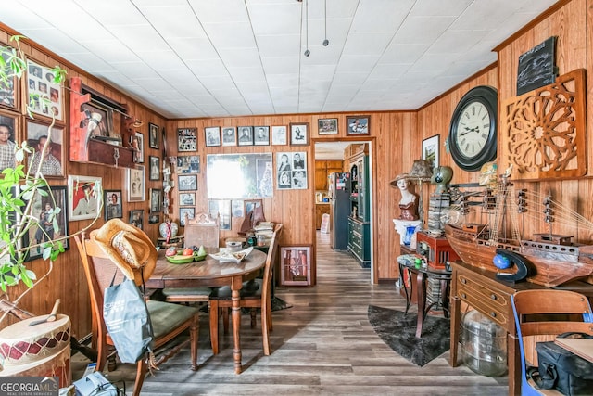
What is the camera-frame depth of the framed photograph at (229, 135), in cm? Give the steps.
Edges: (229, 126), (229, 146)
True size across the line of sight ≈ 30.0 cm
Size in pixels = 146 − 126 = 20 px
Focal length ≈ 270 px
Depth = focal length × true size ÷ size in pixels = 270 × 30.0 ÷ 20 = 405.0 cm
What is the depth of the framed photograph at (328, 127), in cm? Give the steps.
Edges: (317, 126), (338, 126)
True size across the line of sight ≈ 31.1 cm
Size in pixels = 338 − 317 = 21 px
Depth = focal length × true size ÷ size in pixels = 270 × 31.1 ÷ 21 = 399.9 cm
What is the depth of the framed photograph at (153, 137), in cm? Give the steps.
Edges: (154, 123), (154, 148)
True size across the line of sight ≈ 35.5 cm
Size in pixels = 148 − 123 = 25 px
Depth = focal length × true size ÷ size in pixels = 270 × 35.5 ÷ 25 = 383.4 cm
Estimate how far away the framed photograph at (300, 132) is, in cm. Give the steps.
Edges: (299, 122), (299, 145)
True size across the line of sight ≈ 35.0 cm
Size in pixels = 145 − 122 = 23 px
Depth = focal length × true size ÷ size in pixels = 270 × 35.0 ÷ 23 = 410.9 cm
